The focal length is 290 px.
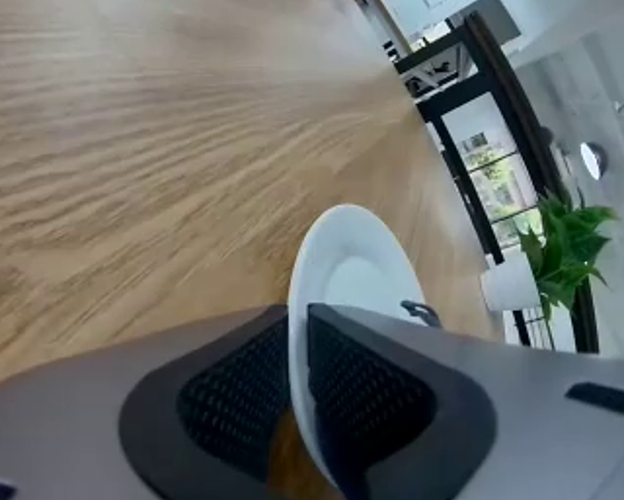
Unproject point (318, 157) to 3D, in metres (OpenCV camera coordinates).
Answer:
(0.005, -0.060, 0.185)

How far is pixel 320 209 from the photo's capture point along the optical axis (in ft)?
0.560

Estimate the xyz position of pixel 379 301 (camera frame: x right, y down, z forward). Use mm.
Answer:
(40, 32, 181)

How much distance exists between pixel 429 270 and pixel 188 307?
267 mm

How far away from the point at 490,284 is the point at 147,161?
61.0cm

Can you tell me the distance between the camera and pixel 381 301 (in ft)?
0.600

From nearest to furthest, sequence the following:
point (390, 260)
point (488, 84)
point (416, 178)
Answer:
point (390, 260) → point (416, 178) → point (488, 84)

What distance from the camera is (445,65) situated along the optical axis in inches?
28.70

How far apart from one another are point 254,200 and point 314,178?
0.057 m

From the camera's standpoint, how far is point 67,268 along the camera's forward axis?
6.6 centimetres

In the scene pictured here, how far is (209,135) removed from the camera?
116mm

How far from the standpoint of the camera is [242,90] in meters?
0.139

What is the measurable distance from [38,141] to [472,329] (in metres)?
0.474

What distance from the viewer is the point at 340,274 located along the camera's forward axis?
0.160 m

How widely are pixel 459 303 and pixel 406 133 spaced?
256mm

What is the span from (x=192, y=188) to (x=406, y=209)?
24.4 centimetres

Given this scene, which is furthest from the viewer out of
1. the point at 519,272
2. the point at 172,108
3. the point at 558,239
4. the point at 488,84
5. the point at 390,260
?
the point at 488,84

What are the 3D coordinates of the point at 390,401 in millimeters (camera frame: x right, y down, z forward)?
(21, 42, 81)

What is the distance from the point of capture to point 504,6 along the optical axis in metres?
2.994

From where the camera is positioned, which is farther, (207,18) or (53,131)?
(207,18)

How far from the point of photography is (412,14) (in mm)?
3456

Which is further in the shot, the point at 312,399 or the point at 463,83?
the point at 463,83

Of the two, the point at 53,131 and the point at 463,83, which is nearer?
the point at 53,131
